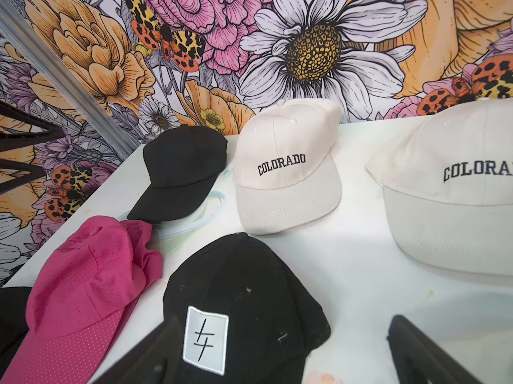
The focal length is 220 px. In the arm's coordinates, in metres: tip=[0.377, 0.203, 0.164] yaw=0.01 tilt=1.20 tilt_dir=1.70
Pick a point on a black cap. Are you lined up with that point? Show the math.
Black cap: at (184, 157)
Going straight down, the gripper lands at: (331, 366)
Offset right in the image ≈ -0.239 m
Offset up in the image ≈ 0.313 m
Image right, in the arm's axes = (cos(yaw), sin(yaw)) = (cos(0.01), sin(0.01)) = (1.000, 0.010)
Image up, in the arm's axes = (-sin(yaw), cos(yaw)) = (-0.010, 1.000)
Move = offset right × image right + offset up × image up = -0.239 × (1.000, 0.010) + 0.313 × (-0.010, 1.000) = (-0.242, 0.311) m
Target = tip + move = (0.377, 0.203) + (-0.242, 0.311) = (0.135, 0.514) m
Length of the move = √((-0.242)² + 0.311²) = 0.394 m
Lined up (within 0.02 m)? 0.394 ≥ 0.02, so no
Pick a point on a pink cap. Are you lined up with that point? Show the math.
Pink cap: at (96, 274)
Going straight down, the gripper lands at: (331, 366)
Offset right in the image ≈ -0.290 m
Offset up in the image ≈ 0.094 m
Image right, in the arm's axes = (cos(yaw), sin(yaw)) = (cos(0.01), sin(0.01)) = (1.000, 0.010)
Image up, in the arm's axes = (-sin(yaw), cos(yaw)) = (-0.010, 1.000)
Move = offset right × image right + offset up × image up = -0.290 × (1.000, 0.010) + 0.094 × (-0.010, 1.000) = (-0.291, 0.091) m
Target = tip + move = (0.377, 0.203) + (-0.291, 0.091) = (0.086, 0.294) m
Length of the move = √((-0.291)² + 0.091²) = 0.305 m
Lined up (within 0.02 m)? 0.305 ≥ 0.02, so no
